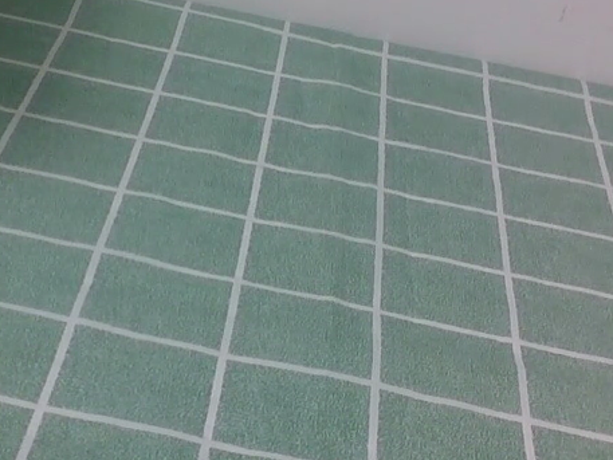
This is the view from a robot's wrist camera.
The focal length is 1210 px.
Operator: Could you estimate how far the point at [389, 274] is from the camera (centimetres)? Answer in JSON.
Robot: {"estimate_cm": 41.5}
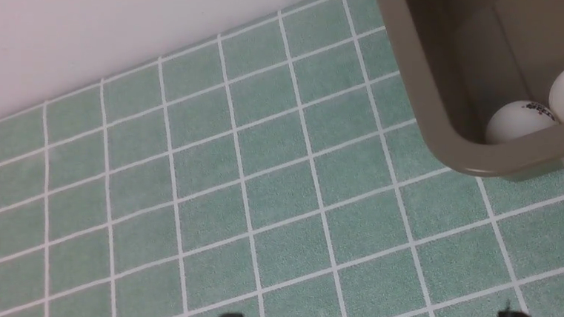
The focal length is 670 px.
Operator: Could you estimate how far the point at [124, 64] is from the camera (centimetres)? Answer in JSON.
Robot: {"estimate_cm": 52.3}
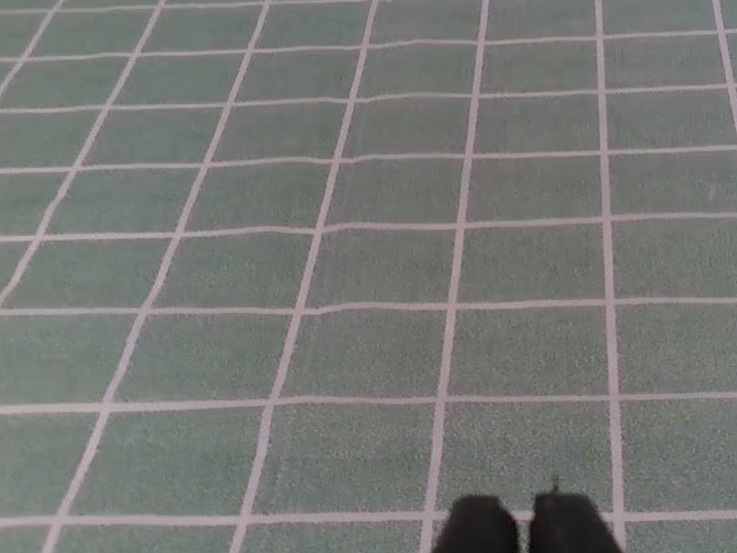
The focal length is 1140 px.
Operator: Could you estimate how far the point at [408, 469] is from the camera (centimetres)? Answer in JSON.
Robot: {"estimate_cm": 30.2}
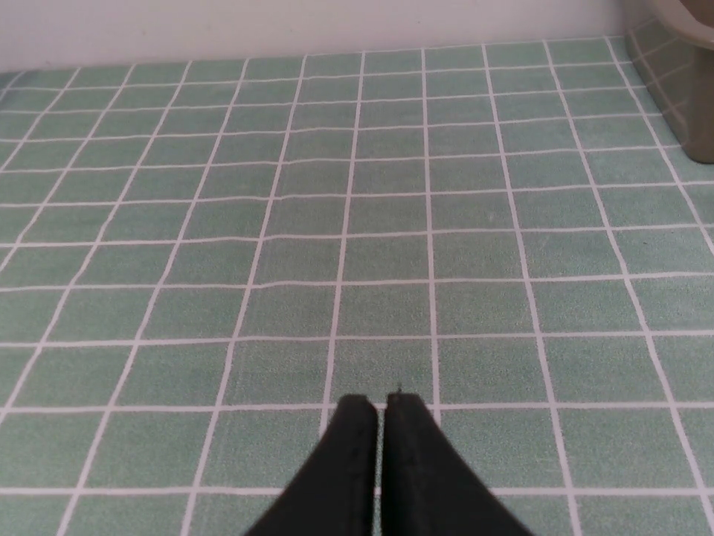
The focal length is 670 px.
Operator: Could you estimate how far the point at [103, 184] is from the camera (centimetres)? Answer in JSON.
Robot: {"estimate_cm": 43.6}
